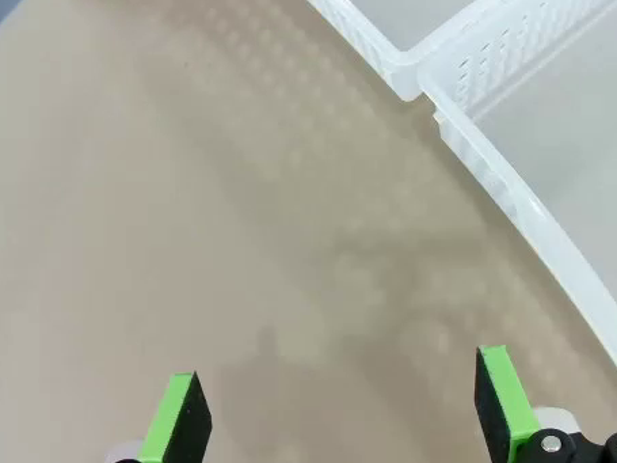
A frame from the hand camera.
Between pixel (0, 232) and pixel (435, 15), which is nearer the lens?
A) pixel (435, 15)
B) pixel (0, 232)
A)
between pixel (175, 425) and pixel (49, 403) which is further from camera
A) pixel (49, 403)
B) pixel (175, 425)
A)
I need to know: is pixel (83, 122) over 0.6 m from the camera?
A) Yes
B) No
B)
Range to pixel (144, 71)?
A) 0.164 m
B) 0.490 m
C) 0.095 m
D) 0.284 m
D)
